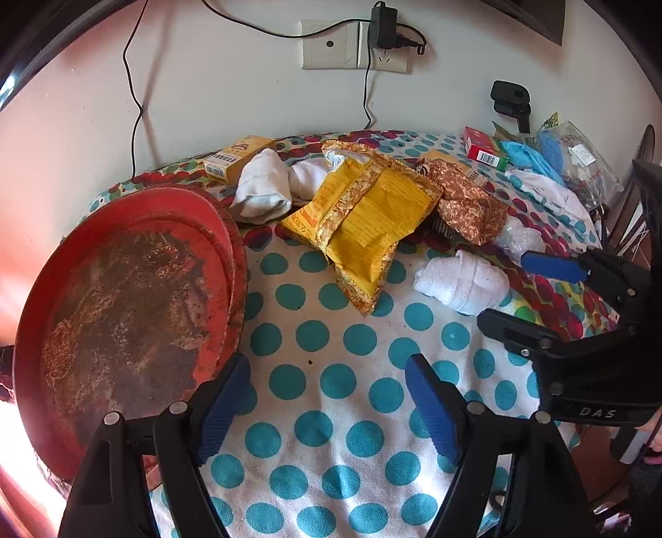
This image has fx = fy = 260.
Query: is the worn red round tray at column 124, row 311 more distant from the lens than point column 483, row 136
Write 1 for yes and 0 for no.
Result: 0
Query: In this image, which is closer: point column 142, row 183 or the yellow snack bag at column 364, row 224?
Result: yellow snack bag at column 364, row 224
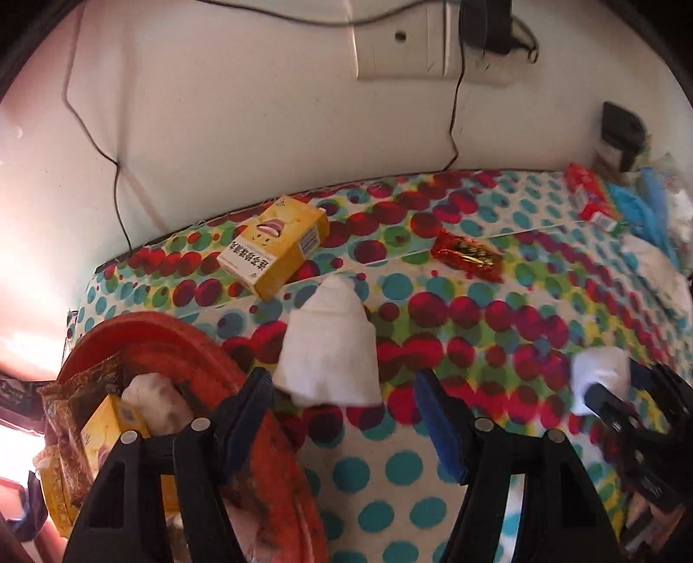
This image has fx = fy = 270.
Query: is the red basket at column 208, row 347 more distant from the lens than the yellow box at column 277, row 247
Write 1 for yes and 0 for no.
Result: 0
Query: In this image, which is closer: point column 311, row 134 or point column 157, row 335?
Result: point column 157, row 335
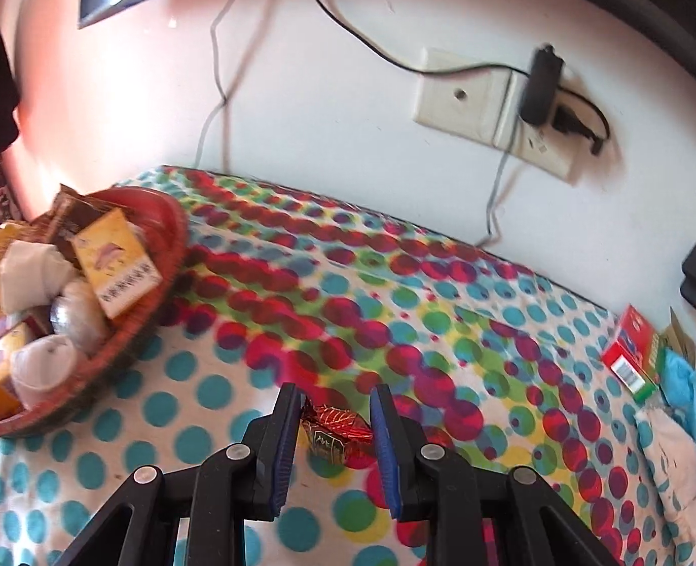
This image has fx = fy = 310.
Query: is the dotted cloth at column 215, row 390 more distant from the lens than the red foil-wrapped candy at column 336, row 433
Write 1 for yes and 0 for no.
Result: 1
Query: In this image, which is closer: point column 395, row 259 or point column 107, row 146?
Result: point column 395, row 259
